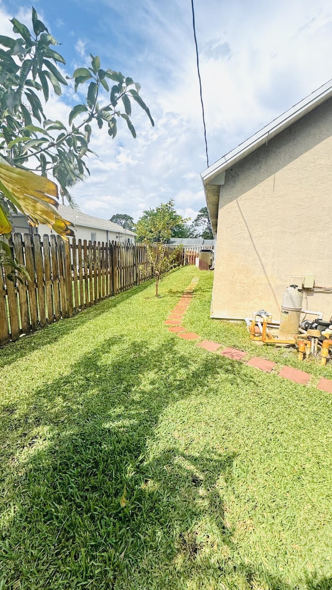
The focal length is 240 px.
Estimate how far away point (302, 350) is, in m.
4.28
